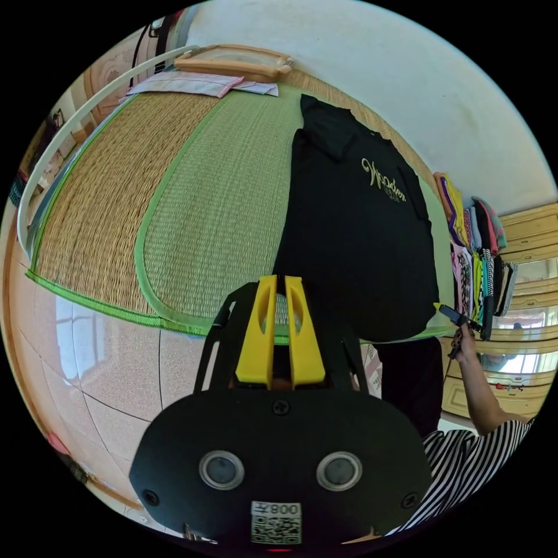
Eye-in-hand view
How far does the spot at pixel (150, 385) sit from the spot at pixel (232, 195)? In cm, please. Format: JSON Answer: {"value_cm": 102.6}
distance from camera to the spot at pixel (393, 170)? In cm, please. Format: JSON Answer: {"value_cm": 43.6}
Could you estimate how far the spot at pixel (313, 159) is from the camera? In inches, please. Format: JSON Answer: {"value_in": 11.9}
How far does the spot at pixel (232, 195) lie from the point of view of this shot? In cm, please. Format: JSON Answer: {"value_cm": 23.5}
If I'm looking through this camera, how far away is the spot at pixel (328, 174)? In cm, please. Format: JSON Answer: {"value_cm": 31.2}
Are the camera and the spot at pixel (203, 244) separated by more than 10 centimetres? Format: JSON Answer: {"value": true}
